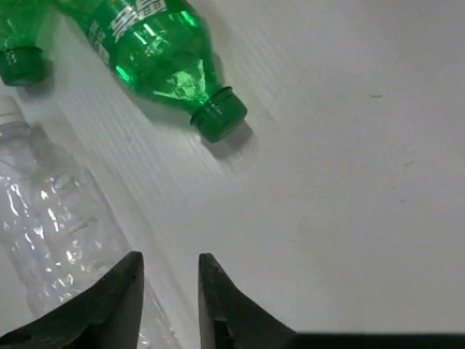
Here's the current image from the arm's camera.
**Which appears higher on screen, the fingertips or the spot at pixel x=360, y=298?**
The fingertips.

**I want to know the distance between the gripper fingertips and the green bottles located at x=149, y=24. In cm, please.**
14.3 cm.

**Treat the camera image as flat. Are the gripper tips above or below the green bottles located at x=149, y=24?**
Below.

